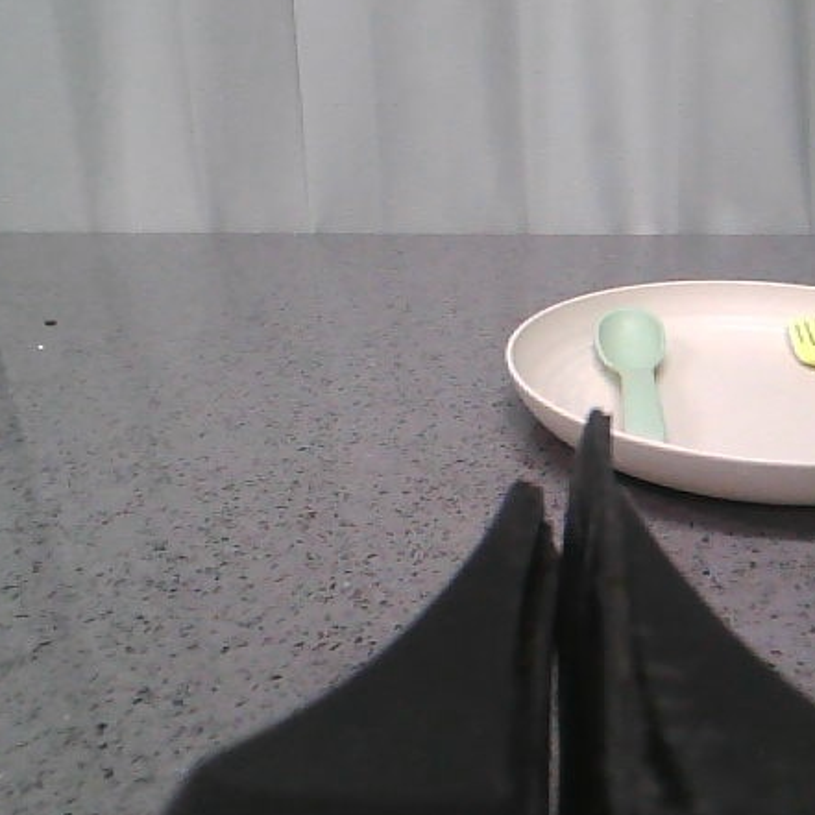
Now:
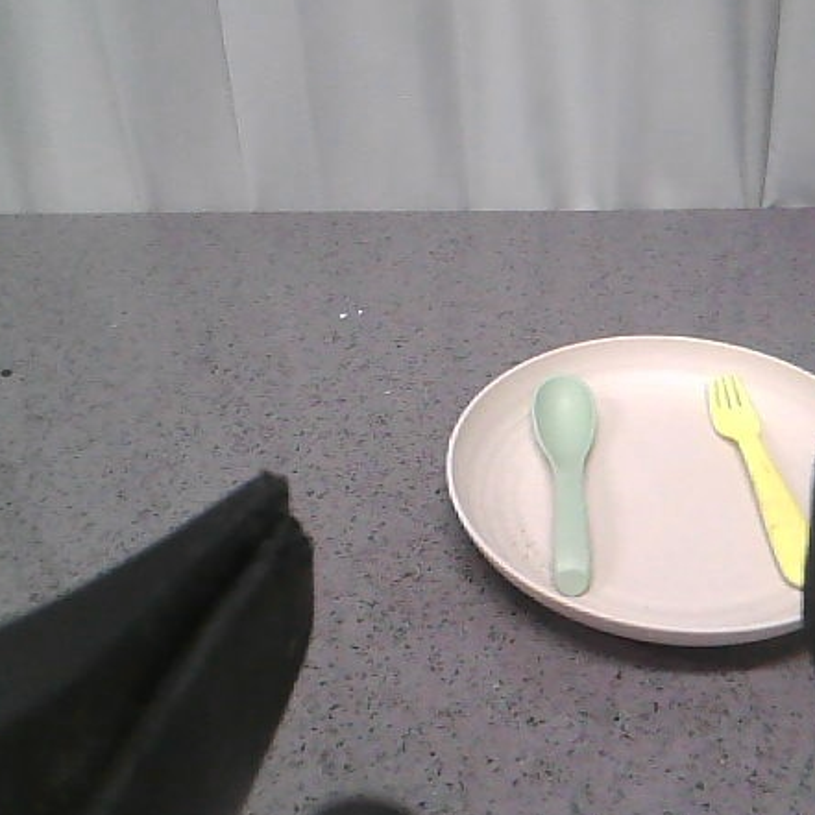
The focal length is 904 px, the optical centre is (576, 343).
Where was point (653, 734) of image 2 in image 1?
[751, 587]
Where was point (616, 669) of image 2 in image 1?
[702, 535]
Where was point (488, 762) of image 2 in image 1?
hidden
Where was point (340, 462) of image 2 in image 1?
[390, 385]
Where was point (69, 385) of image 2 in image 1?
[113, 332]
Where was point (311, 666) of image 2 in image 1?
[347, 524]
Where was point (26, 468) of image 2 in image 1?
[57, 383]
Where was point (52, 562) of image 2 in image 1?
[71, 445]
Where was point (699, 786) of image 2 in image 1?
[814, 630]
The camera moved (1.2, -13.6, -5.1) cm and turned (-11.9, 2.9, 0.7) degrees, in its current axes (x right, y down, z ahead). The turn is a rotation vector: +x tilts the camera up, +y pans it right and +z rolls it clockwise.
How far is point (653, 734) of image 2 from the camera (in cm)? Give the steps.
Same point in image 1: (751, 587)
Lens distortion: small
With the camera's turn undone = (751, 587) rotated by (11.9, -2.9, -0.7) degrees = (701, 391)
Parallax in y = 391 - 734 = -343 px
Pixels from centre = 391 - 343 = 48 px
Depth = (focal length * move down - pixels from centre * move ahead) / parallax = (904 * (-13.6) - 48 * (-5.1)) / (-343) = (-12294.4 - (-244.8)) / (-343) = -12049.6 / (-343) = 35.1 cm
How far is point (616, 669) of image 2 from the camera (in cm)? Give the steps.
Same point in image 1: (702, 535)
Lens distortion: small
With the camera's turn undone = (702, 535) rotated by (11.9, -2.9, -0.7) degrees = (654, 343)
Parallax in y = 343 - 669 = -326 px
Pixels from centre = 343 - 343 = 0 px
Depth = (focal length * move down - pixels from centre * move ahead) / parallax = (904 * (-13.6) - 0 * (-5.1)) / (-326) = (-12294.4 - 0) / (-326) = -12294.4 / (-326) = 37.7 cm
